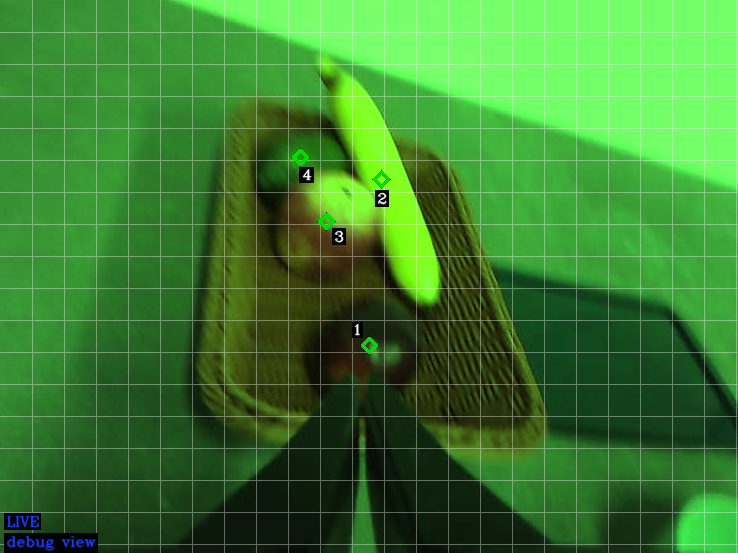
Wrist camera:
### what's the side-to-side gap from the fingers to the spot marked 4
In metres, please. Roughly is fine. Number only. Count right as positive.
-0.05

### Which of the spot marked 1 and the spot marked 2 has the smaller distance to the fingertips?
spot marked 1

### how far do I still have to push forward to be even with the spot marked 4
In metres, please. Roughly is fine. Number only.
0.30

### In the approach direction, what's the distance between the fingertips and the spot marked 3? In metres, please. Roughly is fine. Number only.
0.24

